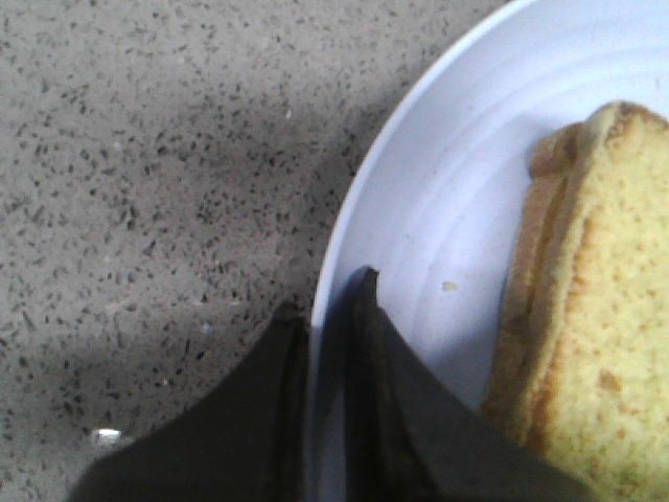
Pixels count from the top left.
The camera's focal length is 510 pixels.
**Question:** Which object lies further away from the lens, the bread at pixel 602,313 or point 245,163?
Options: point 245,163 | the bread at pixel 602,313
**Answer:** point 245,163

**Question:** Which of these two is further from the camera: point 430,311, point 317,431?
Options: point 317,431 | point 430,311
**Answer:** point 430,311

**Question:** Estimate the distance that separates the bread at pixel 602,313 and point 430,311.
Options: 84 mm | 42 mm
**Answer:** 42 mm

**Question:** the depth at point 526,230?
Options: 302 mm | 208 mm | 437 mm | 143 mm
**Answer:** 143 mm

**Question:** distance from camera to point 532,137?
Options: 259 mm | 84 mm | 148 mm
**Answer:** 148 mm

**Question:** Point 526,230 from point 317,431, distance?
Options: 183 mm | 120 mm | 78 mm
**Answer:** 78 mm

